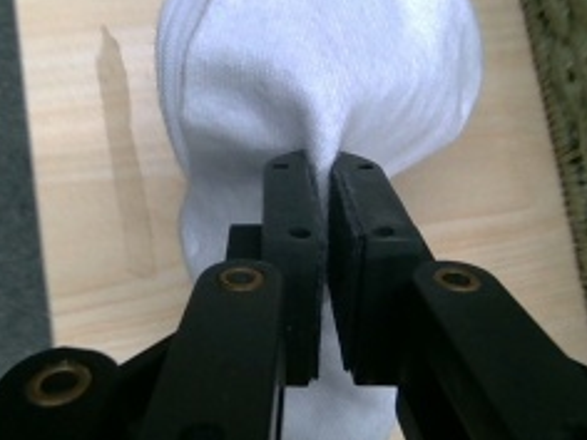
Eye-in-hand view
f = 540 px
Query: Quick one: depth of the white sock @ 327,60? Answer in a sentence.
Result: The white sock @ 327,60 appears at a camera distance of 11.8 cm.
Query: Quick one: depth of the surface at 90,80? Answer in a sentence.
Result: The surface at 90,80 appears at a camera distance of 18.5 cm.
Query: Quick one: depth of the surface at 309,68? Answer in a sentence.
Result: The surface at 309,68 appears at a camera distance of 11.5 cm.
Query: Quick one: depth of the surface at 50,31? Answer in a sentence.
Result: The surface at 50,31 appears at a camera distance of 18.5 cm.
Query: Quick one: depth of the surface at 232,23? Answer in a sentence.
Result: The surface at 232,23 appears at a camera distance of 11.7 cm.
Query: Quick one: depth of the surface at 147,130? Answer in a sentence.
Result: The surface at 147,130 appears at a camera distance of 18.5 cm.
